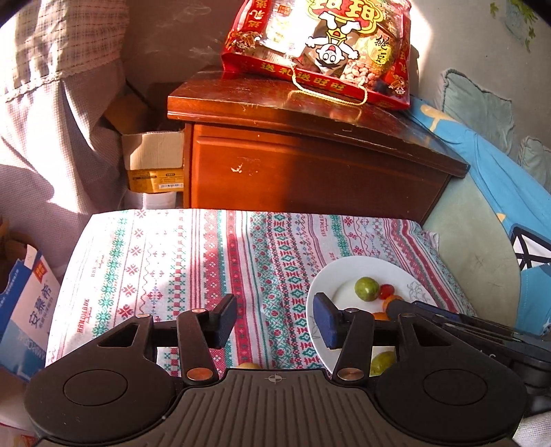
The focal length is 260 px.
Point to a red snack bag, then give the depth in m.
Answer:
(320, 45), 0.374 m

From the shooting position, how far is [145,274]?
0.270 metres

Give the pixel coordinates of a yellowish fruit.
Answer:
(249,366)

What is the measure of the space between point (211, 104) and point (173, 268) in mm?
197

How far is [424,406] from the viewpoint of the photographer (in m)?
0.043

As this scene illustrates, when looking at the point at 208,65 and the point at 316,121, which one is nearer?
the point at 316,121

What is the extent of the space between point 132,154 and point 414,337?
0.500 metres

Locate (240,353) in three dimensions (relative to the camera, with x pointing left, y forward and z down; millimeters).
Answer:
(36, 233, 114)

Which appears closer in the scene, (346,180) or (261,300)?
(261,300)

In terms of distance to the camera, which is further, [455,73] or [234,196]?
[455,73]

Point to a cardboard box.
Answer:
(155, 161)

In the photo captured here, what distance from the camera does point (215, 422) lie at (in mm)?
44

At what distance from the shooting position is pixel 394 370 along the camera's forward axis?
0.190ft

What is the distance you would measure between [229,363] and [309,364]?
0.080 meters

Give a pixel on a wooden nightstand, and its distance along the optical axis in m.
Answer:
[310, 161], 0.344 m

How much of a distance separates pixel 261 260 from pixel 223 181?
0.408ft

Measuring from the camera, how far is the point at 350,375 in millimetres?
60

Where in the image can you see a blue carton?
(24, 309)

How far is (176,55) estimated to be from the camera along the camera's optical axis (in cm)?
52.0

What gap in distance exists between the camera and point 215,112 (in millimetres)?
266

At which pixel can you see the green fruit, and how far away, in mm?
[366, 290], 292 mm

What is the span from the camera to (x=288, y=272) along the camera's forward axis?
1.031ft

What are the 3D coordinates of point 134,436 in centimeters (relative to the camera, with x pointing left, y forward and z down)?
(3.0, 3.5, 4.2)
